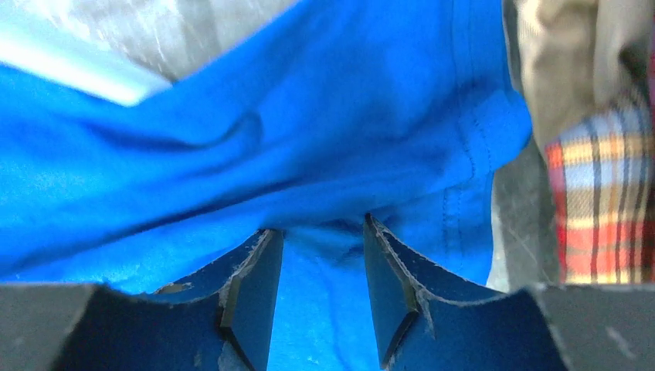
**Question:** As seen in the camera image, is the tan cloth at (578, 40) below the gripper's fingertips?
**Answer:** No.

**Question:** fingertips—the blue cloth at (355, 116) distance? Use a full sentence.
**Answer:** The blue cloth at (355, 116) is located 1.9 inches from the end effector's fingertips.

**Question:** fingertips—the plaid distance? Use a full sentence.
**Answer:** The plaid is located 4.0 inches from the end effector's fingertips.

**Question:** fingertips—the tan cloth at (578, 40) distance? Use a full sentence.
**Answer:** The tan cloth at (578, 40) is located 4.8 inches from the end effector's fingertips.

